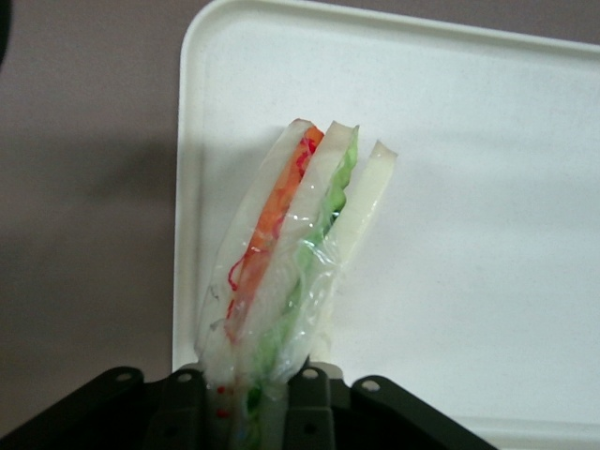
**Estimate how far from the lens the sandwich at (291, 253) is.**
4.7 in

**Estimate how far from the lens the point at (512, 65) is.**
8.0 in

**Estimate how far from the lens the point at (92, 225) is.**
8.4 in

